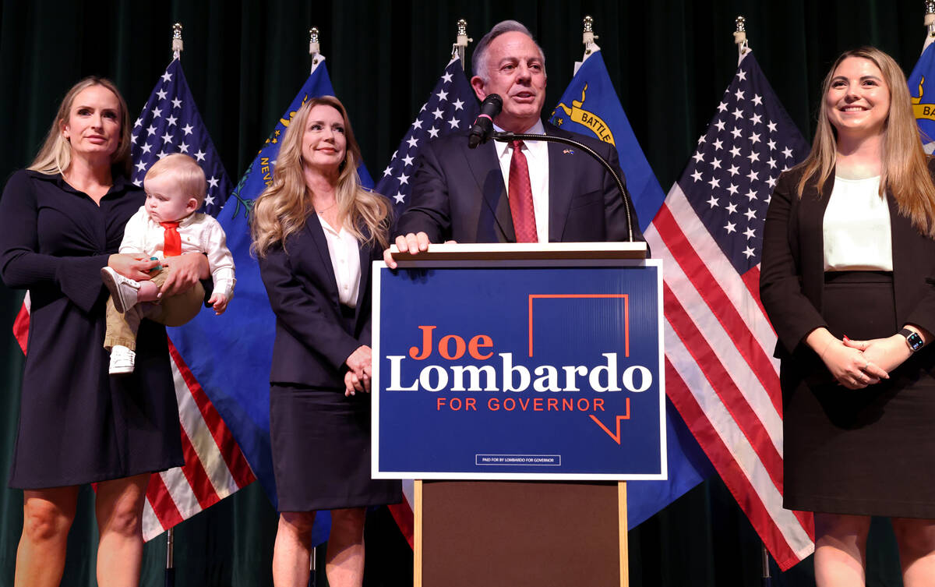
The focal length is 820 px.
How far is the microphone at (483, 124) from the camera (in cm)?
191.9
